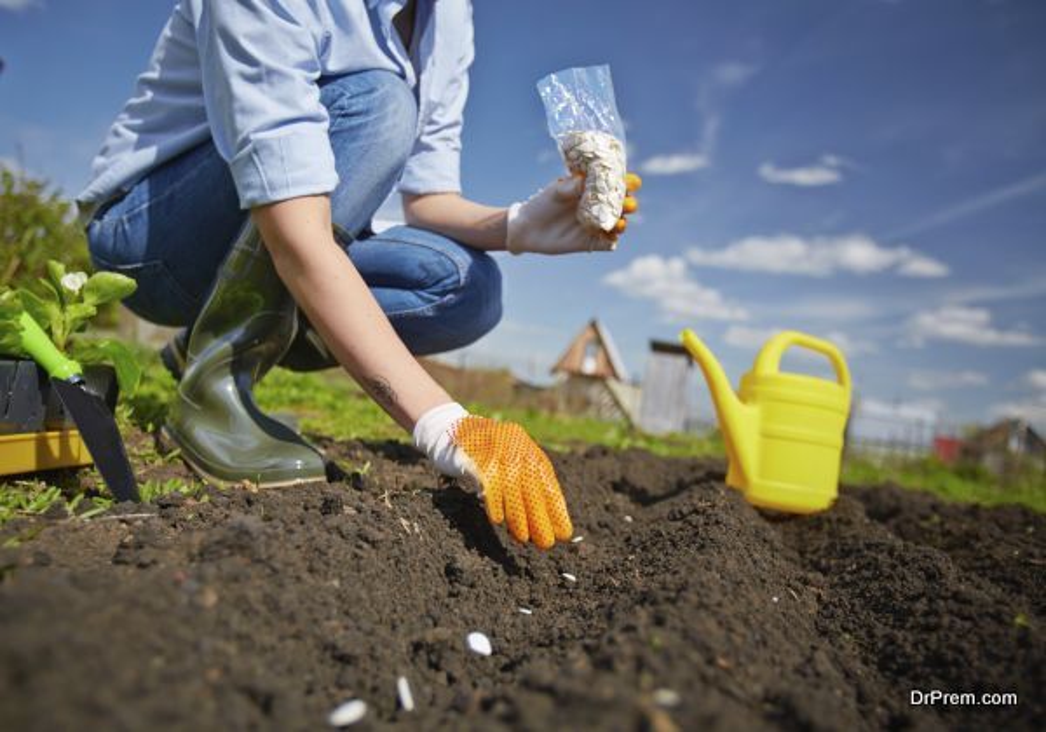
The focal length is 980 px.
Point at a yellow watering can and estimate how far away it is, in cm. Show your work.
Location: (781, 424)
Opposite edges: (759, 352), (811, 513)
Span in the image = √((811 − 759)² + (513 − 352)²) = 169 px
Real span ≈ 26.9 cm
Distance from the camera = focal length × real span ÷ span in the image = 980 × 26.9 ÷ 169 = 156.0 cm
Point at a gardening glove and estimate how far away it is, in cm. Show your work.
Location: (499, 471)
Opposite edges: (429, 410), (572, 534)
Span in the image = √((572 − 429)² + (534 − 410)²) = 189 px
Real span ≈ 20.3 cm
Distance from the camera = focal length × real span ÷ span in the image = 980 × 20.3 ÷ 189 = 105.3 cm
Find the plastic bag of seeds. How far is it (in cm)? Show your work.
Location: (588, 138)
Opposite edges: (572, 68), (609, 230)
Span in the image = √((609 − 572)² + (230 − 68)²) = 166 px
Real span ≈ 22.7 cm
Distance from the camera = focal length × real span ÷ span in the image = 980 × 22.7 ÷ 166 = 134.0 cm
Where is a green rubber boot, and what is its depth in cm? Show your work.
Location: (230, 377)
Opposite edges: (241, 481), (248, 223)
Span in the image = √((248 − 241)² + (481 − 223)²) = 258 px
Real span ≈ 33.4 cm
Distance from the camera = focal length × real span ÷ span in the image = 980 × 33.4 ÷ 258 = 126.9 cm
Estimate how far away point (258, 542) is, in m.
0.866
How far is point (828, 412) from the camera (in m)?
1.574
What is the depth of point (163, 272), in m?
1.380
